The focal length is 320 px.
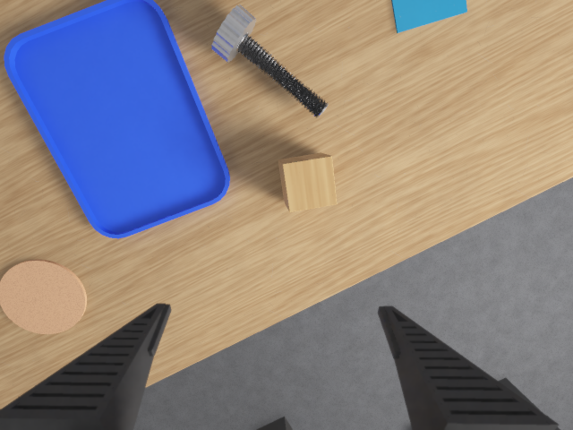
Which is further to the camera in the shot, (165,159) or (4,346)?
(4,346)

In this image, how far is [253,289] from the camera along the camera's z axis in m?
0.402

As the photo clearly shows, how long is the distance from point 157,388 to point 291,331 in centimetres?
67.9

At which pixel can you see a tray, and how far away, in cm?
[119, 115], 33.0 cm

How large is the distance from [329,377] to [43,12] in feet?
5.410

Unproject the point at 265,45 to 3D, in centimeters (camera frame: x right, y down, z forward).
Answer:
(-2.3, -17.8, 33.3)

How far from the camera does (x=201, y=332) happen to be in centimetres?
40.9

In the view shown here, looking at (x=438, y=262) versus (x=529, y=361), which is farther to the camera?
(x=529, y=361)

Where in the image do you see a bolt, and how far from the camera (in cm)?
[240, 41], 30.0 cm

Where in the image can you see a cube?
[307,182]

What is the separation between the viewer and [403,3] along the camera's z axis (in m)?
0.337

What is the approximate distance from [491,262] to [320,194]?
1484mm

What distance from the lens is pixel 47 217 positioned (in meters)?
0.350

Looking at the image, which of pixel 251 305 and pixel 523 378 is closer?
pixel 251 305

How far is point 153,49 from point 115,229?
200 mm

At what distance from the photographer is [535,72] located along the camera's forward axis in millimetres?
375

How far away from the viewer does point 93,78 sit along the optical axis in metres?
0.319

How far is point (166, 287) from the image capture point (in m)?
0.387

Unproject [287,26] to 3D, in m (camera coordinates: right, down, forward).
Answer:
(0.001, -0.196, 0.331)

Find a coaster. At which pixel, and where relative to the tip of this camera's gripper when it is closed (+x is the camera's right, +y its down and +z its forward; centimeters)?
[42,296], offset (-28.6, 5.6, 22.4)

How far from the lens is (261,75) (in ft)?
1.116
